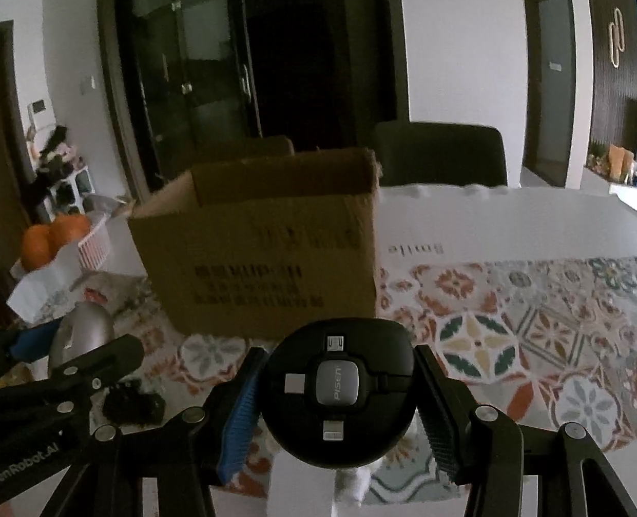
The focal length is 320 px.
Pixel 586,373 is how far from the camera? -> 208 millimetres.
Is pixel 424,280 less than 600 millimetres out from the lens? Yes or no? -> yes
Of pixel 525,103 and pixel 343,494, is the latter farther from the camera? Yes or no? -> no
By how much does the camera's distance to pixel 560,179 exceed its distance to pixel 362,463? -> Estimated 2248 millimetres.
Give the depth of pixel 498,172 relative to the camera. -> It's roughly 718 millimetres from the lens.
